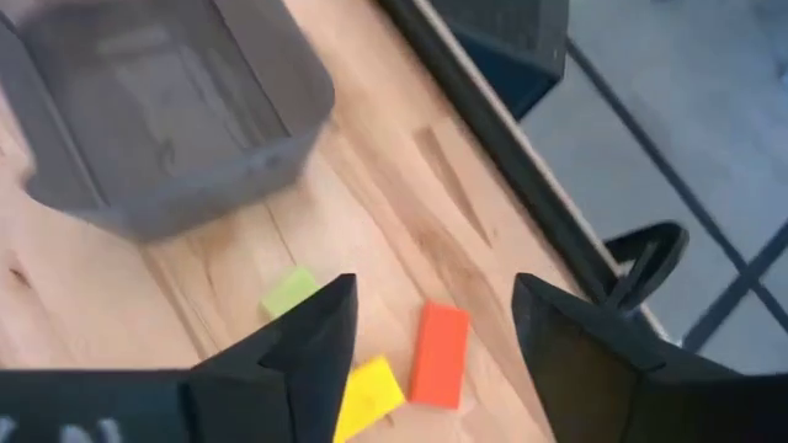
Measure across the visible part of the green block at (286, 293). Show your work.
Actual size ≈ 3.5 cm
Opposite edges: (264, 312), (312, 273)
Size in the image = √((312 - 264)² + (312 - 273)²) = 62 px
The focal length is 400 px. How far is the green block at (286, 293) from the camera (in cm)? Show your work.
Depth = focal length × actual size / size in the image = 400 × 3.5 / 62 = 22.6 cm
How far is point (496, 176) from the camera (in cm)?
31.7
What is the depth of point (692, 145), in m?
1.634
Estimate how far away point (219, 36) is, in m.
0.288
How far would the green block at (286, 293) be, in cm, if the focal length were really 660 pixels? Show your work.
Depth = focal length × actual size / size in the image = 660 × 3.5 / 62 = 37.3 cm
